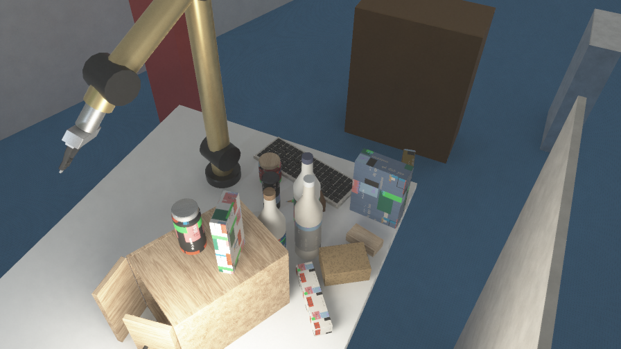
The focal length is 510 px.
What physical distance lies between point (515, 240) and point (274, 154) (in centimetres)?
77.1

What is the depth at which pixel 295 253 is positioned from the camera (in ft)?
4.89

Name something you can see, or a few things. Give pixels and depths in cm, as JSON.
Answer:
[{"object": "jar", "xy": [269, 164], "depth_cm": 160.4}, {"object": "bottle", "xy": [308, 221], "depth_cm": 134.7}, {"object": "box", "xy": [344, 264], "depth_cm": 139.8}]

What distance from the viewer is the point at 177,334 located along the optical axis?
43.37 inches

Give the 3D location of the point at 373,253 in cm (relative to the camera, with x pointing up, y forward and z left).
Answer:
(-22.6, 147.0, -18.0)

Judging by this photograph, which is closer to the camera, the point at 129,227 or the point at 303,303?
the point at 303,303

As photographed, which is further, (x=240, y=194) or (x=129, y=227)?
(x=240, y=194)

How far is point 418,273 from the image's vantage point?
2.55m

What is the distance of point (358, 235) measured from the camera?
1497 mm

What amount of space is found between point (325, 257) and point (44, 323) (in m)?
0.75

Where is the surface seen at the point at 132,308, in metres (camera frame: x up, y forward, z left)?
(-0.338, 1.290, 0.448)

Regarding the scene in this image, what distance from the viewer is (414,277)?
8.324 ft

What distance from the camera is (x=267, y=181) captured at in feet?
4.93

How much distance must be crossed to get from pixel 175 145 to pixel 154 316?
0.66m

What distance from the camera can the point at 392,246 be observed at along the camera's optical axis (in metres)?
2.66

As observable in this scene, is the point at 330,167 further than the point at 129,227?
Yes

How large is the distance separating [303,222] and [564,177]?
0.63 meters

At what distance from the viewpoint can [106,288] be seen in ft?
3.78
